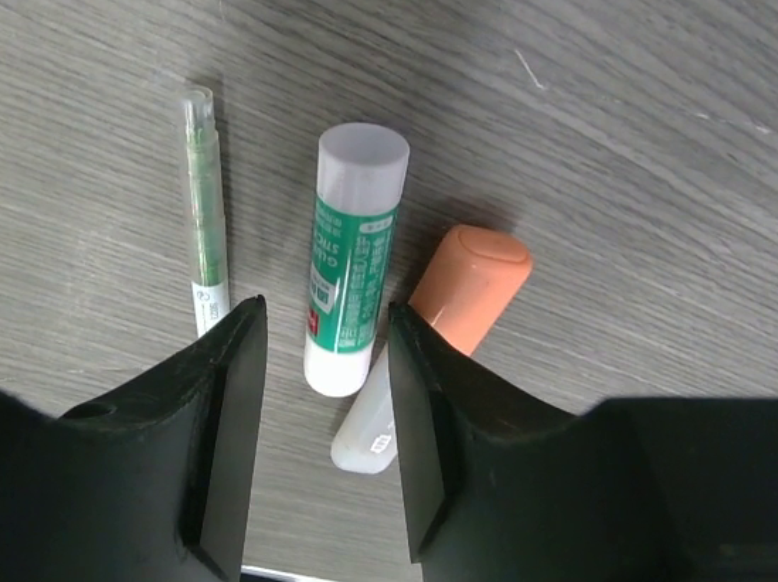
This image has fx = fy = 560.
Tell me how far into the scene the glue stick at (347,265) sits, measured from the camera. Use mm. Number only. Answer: 130
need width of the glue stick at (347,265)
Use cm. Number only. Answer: 1.8
